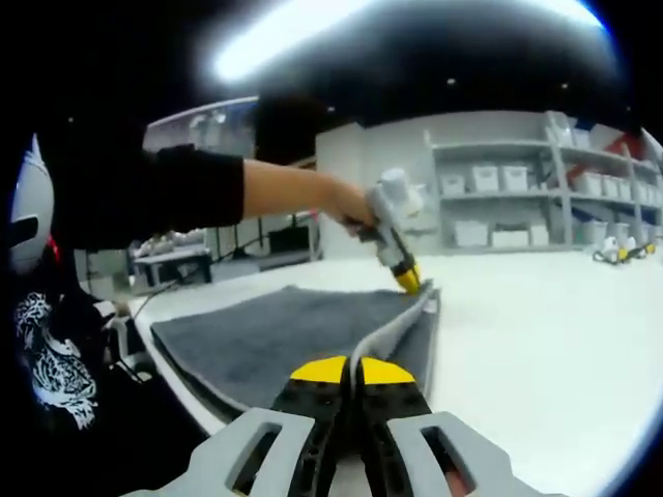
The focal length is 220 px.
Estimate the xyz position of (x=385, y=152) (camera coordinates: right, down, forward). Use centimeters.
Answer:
(57.4, -149.6, 283.0)

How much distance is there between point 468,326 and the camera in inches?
8.98

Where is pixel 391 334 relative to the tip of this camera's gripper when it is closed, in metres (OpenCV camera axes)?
(0.023, 0.002, 0.028)

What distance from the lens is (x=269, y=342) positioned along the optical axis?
219 millimetres

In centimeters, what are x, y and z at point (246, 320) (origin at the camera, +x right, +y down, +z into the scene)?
(-14.7, 9.2, 29.4)

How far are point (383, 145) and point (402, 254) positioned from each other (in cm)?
299.7

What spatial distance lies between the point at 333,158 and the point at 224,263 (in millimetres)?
2099

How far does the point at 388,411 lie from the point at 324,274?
0.72m

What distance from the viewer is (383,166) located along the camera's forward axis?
9.403 ft

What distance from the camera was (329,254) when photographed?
314.3 centimetres

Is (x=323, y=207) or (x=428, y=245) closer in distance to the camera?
(x=323, y=207)

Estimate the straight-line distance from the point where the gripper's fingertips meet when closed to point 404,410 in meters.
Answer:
0.07

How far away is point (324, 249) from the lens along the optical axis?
10.369ft

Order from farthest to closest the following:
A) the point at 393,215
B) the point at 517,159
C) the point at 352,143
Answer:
the point at 352,143 → the point at 517,159 → the point at 393,215

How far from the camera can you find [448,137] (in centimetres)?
240.8

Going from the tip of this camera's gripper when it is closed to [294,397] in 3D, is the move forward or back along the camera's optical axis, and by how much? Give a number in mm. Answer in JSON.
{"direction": "back", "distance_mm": 57}

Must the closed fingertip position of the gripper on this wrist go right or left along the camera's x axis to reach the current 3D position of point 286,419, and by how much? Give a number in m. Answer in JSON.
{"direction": "left", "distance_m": 0.031}

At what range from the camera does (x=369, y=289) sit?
489 millimetres

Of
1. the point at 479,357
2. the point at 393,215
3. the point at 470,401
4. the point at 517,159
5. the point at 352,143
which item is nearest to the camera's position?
the point at 470,401

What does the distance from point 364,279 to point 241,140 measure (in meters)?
0.70

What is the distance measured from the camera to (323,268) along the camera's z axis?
0.94 metres

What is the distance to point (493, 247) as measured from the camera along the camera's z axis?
6.462 feet

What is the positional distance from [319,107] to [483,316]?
3.08 metres

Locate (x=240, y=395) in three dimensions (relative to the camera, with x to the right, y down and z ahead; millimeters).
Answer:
(-74, 97, 121)

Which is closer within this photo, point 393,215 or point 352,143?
point 393,215

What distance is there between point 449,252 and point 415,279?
200.0 cm
